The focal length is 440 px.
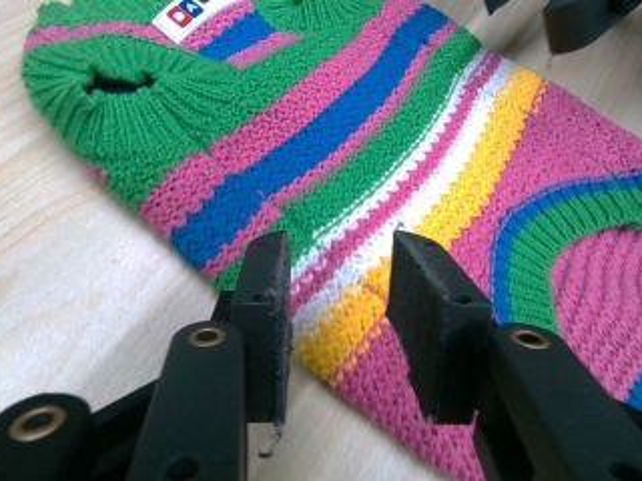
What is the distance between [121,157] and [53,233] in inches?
1.22

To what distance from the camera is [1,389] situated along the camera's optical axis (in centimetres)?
10.9

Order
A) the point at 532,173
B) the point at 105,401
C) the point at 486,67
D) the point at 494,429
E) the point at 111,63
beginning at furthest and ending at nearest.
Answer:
the point at 486,67 > the point at 532,173 > the point at 111,63 > the point at 105,401 > the point at 494,429

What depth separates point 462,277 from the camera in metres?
0.083

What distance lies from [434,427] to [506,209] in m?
0.084

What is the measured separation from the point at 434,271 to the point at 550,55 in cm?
19.6

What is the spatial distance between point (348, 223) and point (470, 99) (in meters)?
0.087

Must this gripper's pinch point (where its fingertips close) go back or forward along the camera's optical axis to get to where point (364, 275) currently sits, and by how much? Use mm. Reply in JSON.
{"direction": "forward", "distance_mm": 24}

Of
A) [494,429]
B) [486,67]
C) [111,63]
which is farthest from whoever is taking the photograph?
[486,67]

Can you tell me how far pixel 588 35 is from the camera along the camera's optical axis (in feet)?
0.518

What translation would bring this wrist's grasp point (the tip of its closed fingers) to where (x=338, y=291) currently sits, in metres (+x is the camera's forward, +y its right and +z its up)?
(0.020, 0.000, -0.008)

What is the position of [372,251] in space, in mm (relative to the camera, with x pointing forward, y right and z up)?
(142, 16, -4)

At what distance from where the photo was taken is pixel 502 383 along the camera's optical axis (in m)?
0.066

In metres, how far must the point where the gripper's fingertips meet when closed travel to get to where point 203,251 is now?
0.044

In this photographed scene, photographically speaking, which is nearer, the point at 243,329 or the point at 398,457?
the point at 243,329

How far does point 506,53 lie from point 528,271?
123mm

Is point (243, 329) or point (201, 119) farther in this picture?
point (201, 119)

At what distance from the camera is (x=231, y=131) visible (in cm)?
14.6

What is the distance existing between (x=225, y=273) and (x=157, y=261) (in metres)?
0.023

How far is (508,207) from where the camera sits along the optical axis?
0.538ft

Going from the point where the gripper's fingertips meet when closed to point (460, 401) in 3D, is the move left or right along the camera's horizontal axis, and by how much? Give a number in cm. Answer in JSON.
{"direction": "right", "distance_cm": 2.0}

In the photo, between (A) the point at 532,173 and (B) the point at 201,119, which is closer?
(B) the point at 201,119

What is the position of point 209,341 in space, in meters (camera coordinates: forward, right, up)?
(0.068, -0.018, -0.016)

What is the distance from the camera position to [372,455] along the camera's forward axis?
0.404ft

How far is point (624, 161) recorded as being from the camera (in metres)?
0.183

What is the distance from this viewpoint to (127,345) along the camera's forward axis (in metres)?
0.121

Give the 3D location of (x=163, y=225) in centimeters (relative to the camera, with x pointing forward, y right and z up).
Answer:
(13.3, -4.9, 0.5)
